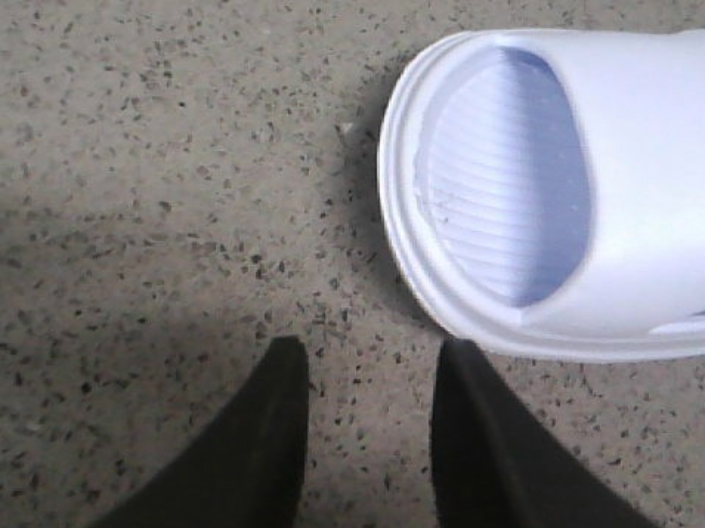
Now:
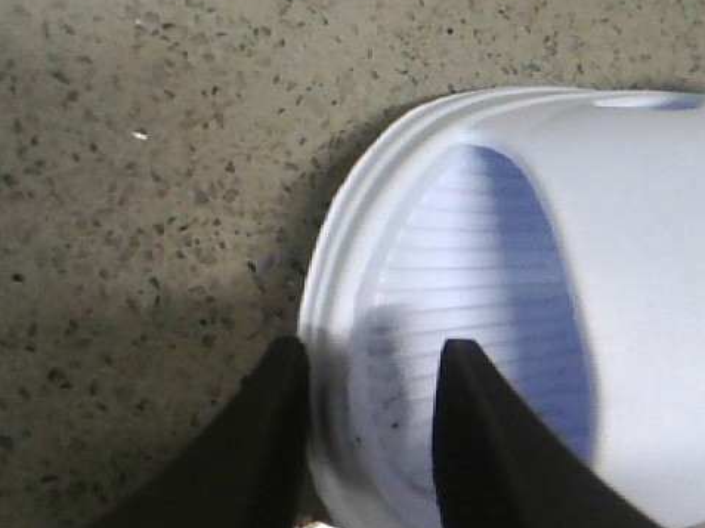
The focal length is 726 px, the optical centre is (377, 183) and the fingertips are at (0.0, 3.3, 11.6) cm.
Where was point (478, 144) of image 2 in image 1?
[509, 45]
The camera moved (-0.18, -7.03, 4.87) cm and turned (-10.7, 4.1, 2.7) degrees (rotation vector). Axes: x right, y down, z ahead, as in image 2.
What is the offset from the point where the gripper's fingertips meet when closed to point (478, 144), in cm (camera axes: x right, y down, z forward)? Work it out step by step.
In image 1: (509, 45)
Lens distortion: small
Corrected for the turn = (509, 45) rotated by (10.7, -4.1, -2.7) degrees = (451, -105)
Shift in y = -105 - 144 = -249 px
Pixels from centre = -105 - 183 = -288 px
Depth = (focal length · move down - pixels from centre · move ahead) / shift = (726 · (-7.03) - (-288) · 4.87) / (-249) = (-5103.78 - (-1402.56)) / (-249) = -3701.22 / (-249) = 14.9 cm
Right of the camera = (x - centre x) · depth / focal length = (478 - 377) · 14.9 / 726 = 2.1 cm
Down from the camera = (y - centre y) · depth / focal length = (144 - 183) · 14.9 / 726 = -0.8 cm
Offset = (right, down, depth) - fingertips = (2.1, -0.8, 14.9) - (0.0, 3.3, 11.6) = (2.1, -4.1, 3.3) cm
Between the fingers? no
